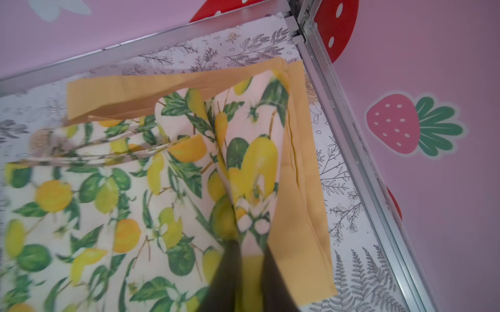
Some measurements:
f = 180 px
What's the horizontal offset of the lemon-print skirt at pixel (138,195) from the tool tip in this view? 3.3 inches to the left.
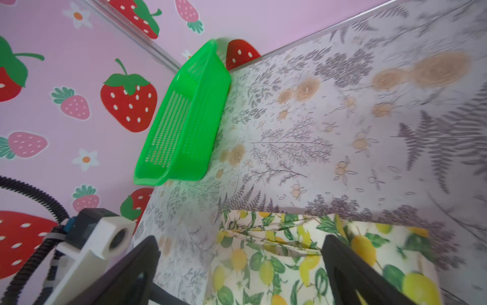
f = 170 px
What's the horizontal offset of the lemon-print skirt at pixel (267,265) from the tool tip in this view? 1.2 inches to the right.
